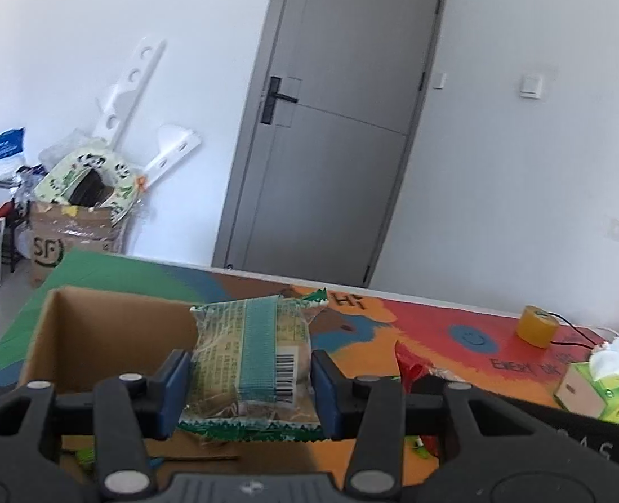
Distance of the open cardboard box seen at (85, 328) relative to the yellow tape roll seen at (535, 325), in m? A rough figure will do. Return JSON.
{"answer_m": 0.7}
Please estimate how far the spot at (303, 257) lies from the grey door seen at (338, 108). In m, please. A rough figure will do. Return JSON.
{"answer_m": 0.8}
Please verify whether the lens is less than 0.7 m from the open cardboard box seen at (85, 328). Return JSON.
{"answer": true}
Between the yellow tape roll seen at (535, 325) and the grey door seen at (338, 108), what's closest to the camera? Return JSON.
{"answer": "yellow tape roll"}
